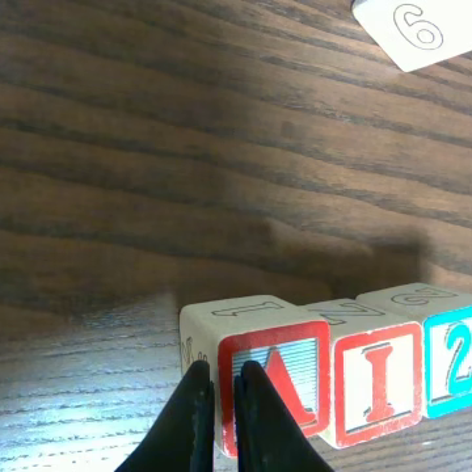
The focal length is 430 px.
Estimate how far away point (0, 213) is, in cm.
10.1
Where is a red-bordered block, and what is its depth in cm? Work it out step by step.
Location: (376, 354)
Edges: (376, 330), (379, 435)
Size in pixels = √((379 - 376)² + (435 - 330)²) = 105 px
True size ≈ 2.9 cm
Distance from the camera = focal length × true size / size in pixels = 430 × 2.9 / 105 = 11.9 cm
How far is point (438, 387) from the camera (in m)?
0.118
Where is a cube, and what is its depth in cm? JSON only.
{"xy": [458, 315], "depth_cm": 11.9}
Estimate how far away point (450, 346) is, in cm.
11.8
